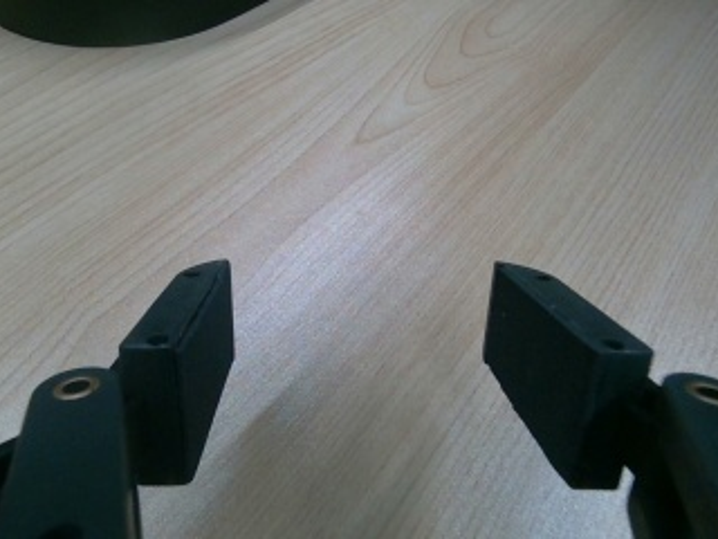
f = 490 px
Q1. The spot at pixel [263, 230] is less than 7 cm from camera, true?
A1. no

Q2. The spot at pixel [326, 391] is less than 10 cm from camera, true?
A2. no

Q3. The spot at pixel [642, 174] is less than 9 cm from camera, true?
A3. no

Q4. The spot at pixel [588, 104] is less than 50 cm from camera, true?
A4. yes

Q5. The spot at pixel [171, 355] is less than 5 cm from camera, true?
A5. no

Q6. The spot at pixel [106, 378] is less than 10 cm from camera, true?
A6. yes

